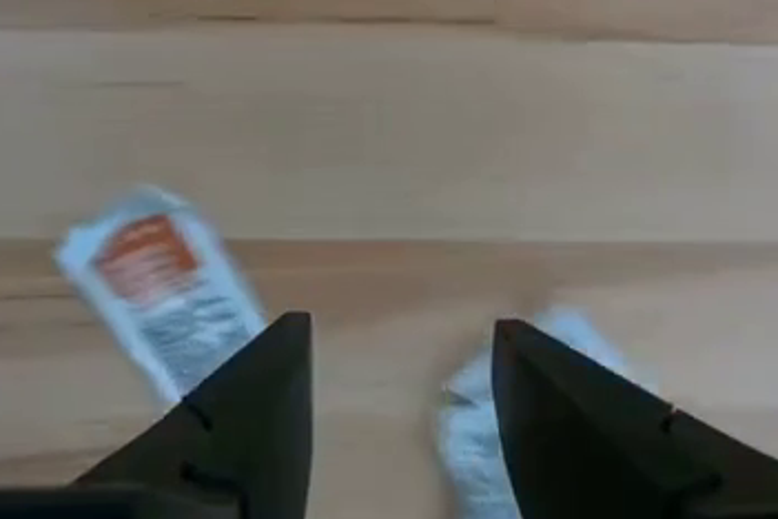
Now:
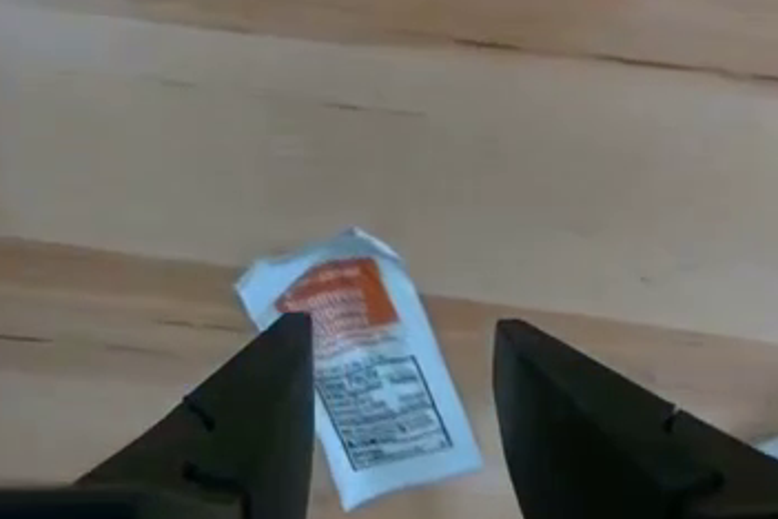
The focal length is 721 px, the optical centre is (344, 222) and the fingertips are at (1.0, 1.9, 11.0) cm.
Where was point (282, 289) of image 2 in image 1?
[94, 252]
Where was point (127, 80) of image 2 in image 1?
out of view
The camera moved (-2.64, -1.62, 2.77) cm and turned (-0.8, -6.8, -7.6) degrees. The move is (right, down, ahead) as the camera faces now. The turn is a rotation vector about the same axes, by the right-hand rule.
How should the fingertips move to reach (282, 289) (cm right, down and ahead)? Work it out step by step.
Same point in image 1: (94, 252)
Lens distortion: small
With the camera's turn undone = (94, 252) rotated by (0.8, 6.8, 7.6) degrees = (185, 214)
Shift in x = 185 − 282 = -97 px
Pixels from centre = 185 − 344 = -159 px
Depth = (focal length × move right − pixels from centre × move ahead) ÷ shift = (721 × (-2.64) − (-159) × 2.77) ÷ (-97) = (-1903.44 − (-440.43)) ÷ (-97) = -1463.01 ÷ (-97) = 15.1 cm
Right of the camera = (x − centre x) × depth ÷ focal length = (282 − 344) × 15.1 ÷ 721 = -1.3 cm
Down from the camera = (y − centre y) × depth ÷ focal length = (289 − 222) × 15.1 ÷ 721 = 1.4 cm
Offset = (right, down, depth) − fingertips = (-1.3, 1.4, 15.1) − (1.0, 1.9, 11.0) = (-2.3, -0.5, 4.1) cm
Is that point where the fingertips would close? no
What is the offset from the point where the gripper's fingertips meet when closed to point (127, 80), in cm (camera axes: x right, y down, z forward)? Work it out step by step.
Same point in image 1: out of view, so can't triangulate
Estimated depth ≈ 13.8 cm
Right of the camera = (x − centre x) × depth ÷ focal length = (127 − 344) × 13.8 ÷ 721 = -4.2 cm
Down from the camera = (y − centre y) × depth ÷ focal length = (80 − 222) × 13.8 ÷ 721 = -2.7 cm
Offset = (right, down, depth) − fingertips = (-4.2, -2.7, 13.8) − (1.0, 1.9, 11.0) = (-5.2, -4.6, 2.8) cm
Is that point where the fingertips would close? no
